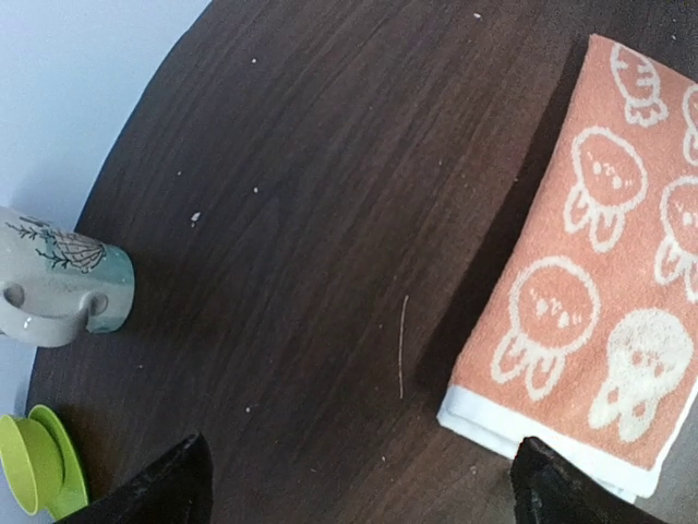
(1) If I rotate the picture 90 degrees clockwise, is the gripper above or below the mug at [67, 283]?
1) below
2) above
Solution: 1
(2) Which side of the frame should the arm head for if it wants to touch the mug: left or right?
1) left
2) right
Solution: 1
